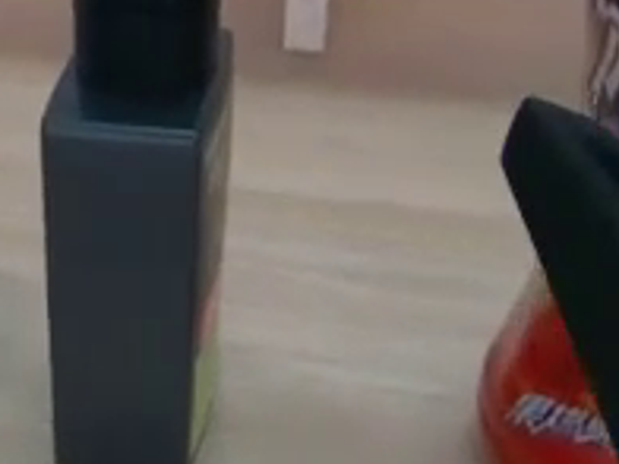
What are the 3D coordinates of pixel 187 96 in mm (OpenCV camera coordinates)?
(-25, -28, 213)

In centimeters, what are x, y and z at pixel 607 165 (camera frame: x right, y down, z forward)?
(3.0, -0.7, 12.0)

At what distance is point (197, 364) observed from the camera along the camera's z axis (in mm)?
238

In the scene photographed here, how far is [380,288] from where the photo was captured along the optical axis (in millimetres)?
340

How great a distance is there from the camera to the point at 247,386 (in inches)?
11.71

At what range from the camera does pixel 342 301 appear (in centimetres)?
33.3

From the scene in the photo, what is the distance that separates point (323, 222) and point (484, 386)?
0.108 meters

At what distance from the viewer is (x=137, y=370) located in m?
0.236

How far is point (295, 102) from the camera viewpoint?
1.435 ft

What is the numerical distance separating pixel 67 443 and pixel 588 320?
16.7 cm

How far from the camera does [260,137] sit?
411 mm

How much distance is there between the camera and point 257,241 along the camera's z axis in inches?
13.96

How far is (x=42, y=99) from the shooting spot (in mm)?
426

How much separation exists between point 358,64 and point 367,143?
66 millimetres

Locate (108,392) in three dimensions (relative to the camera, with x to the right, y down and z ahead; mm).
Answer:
(-47, 38, 241)
